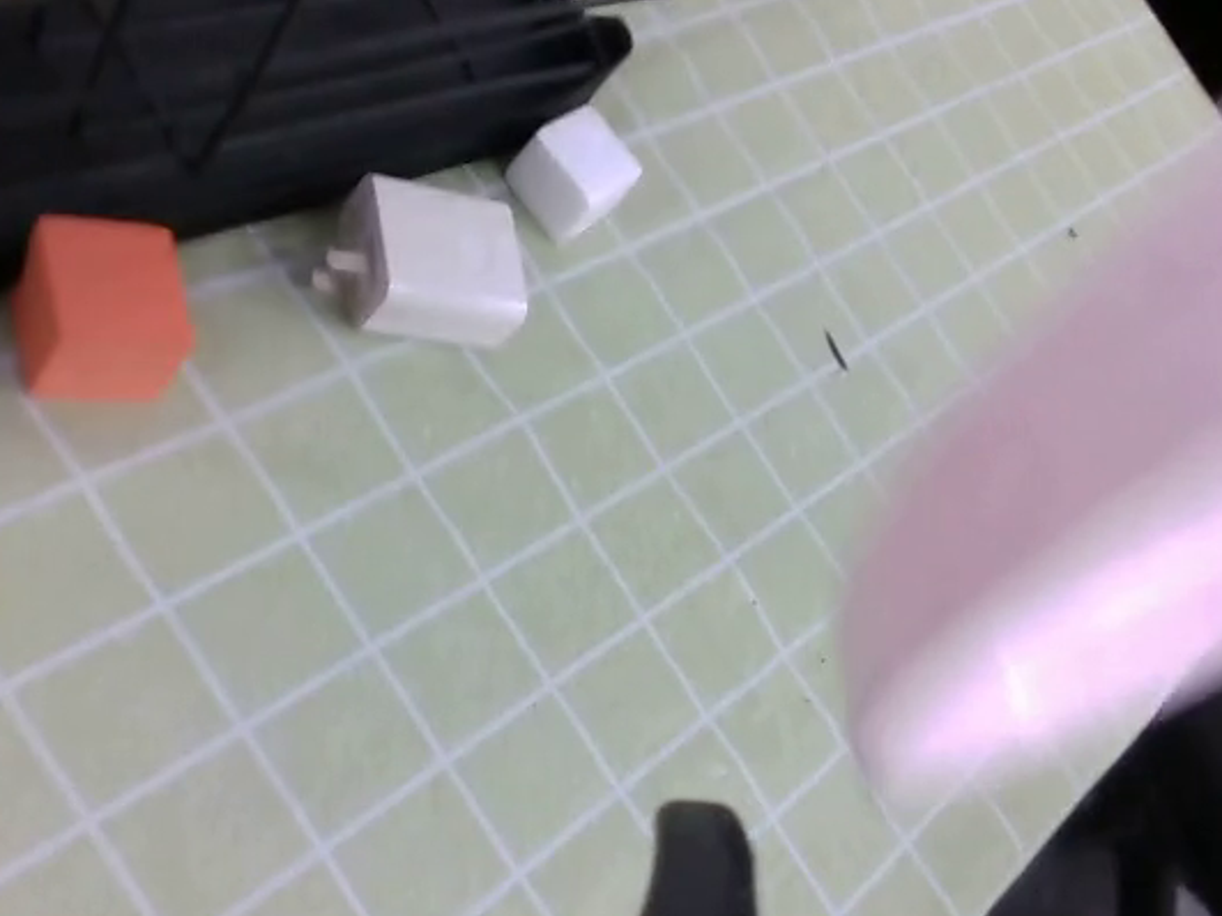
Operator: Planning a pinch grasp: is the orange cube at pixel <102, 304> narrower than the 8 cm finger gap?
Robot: Yes.
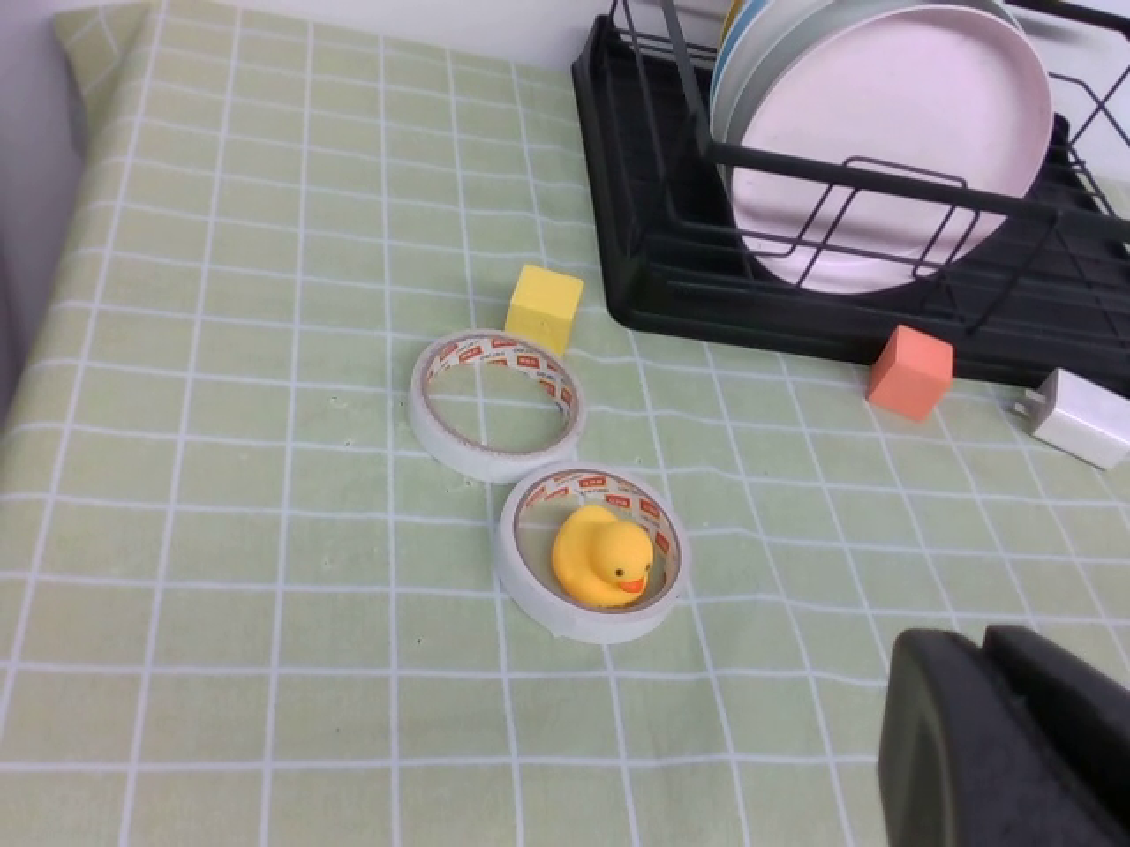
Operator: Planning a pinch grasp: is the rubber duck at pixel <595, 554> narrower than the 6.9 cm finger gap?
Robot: Yes.
